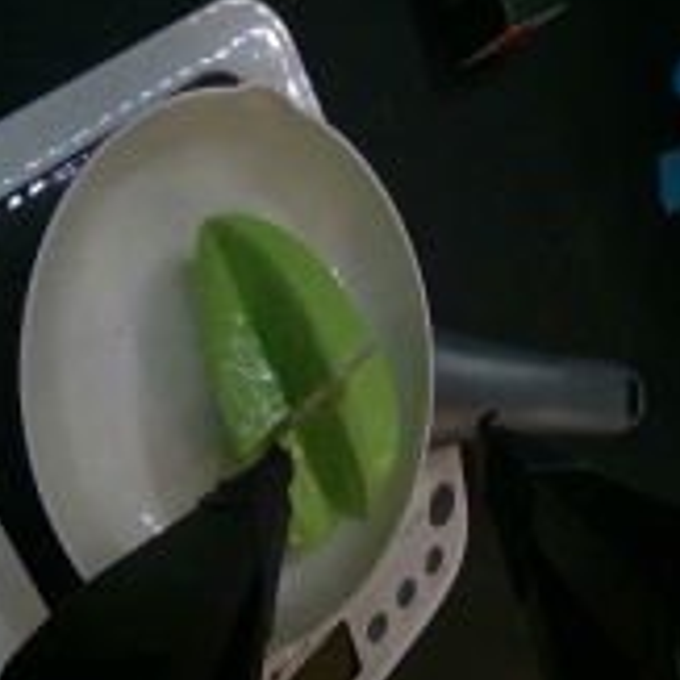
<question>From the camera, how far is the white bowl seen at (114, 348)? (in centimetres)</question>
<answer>about 19.5 cm</answer>
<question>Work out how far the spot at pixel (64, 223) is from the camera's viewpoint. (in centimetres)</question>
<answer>about 17.1 cm</answer>
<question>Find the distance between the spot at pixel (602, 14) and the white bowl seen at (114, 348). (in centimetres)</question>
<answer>about 26.9 cm</answer>
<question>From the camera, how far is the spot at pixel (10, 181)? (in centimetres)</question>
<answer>about 19.3 cm</answer>
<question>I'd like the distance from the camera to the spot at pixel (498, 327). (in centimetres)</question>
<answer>about 29.1 cm</answer>
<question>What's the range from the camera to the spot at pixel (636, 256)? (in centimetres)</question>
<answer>about 32.8 cm</answer>
